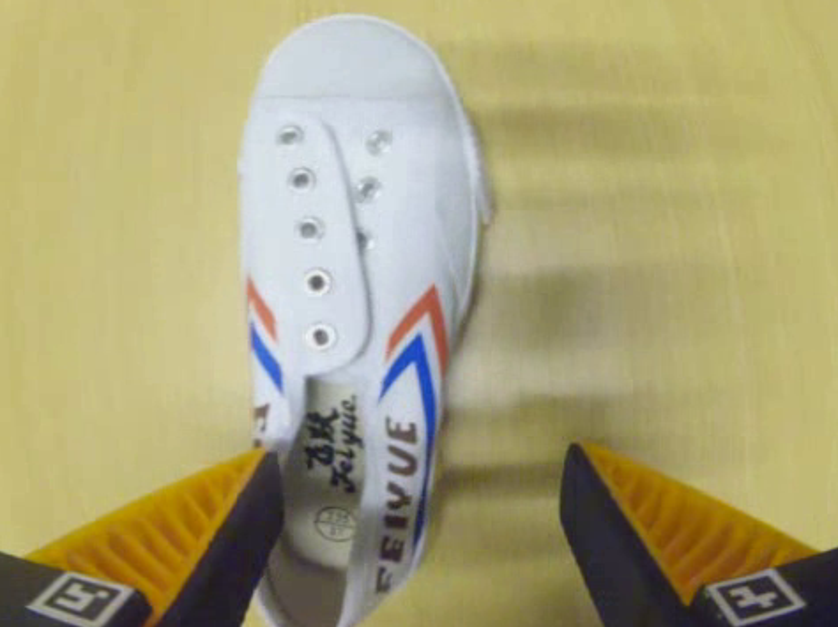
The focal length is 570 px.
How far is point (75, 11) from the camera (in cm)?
26.5
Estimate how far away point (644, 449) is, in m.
0.182
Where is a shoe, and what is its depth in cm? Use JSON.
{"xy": [363, 173], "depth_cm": 17.4}
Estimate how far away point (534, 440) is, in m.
0.186
